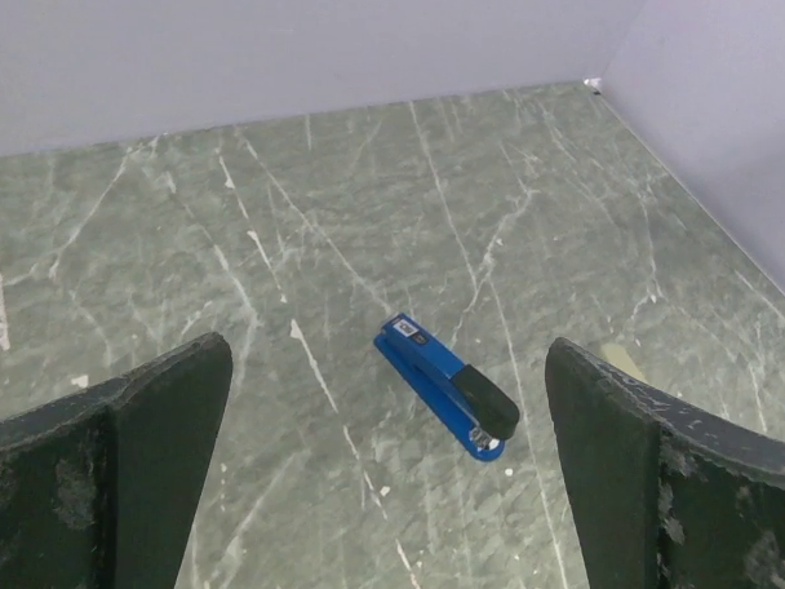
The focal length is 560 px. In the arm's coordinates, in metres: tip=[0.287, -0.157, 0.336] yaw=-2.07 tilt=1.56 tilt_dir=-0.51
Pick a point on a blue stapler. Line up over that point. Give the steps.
Blue stapler: pixel (460, 394)
Going straight down, the gripper lands at: (290, 580)
Offset right in the image ≈ 0.118 m
Offset up in the image ≈ 0.138 m
Image right, in the arm's axes = (cos(yaw), sin(yaw)) = (cos(-2.07), sin(-2.07)) = (-0.479, -0.878)
Image up, in the arm's axes = (-sin(yaw), cos(yaw)) = (0.878, -0.479)
Move = offset right × image right + offset up × image up = 0.118 × (-0.479, -0.878) + 0.138 × (0.878, -0.479) = (0.065, -0.170) m
New position = tip + move = (0.287, -0.157) + (0.065, -0.170) = (0.352, -0.327) m
Distance to move = √(0.065² + (-0.170)²) = 0.182 m
Lined up already (within 0.02 m)? 0.182 ≥ 0.02, so no
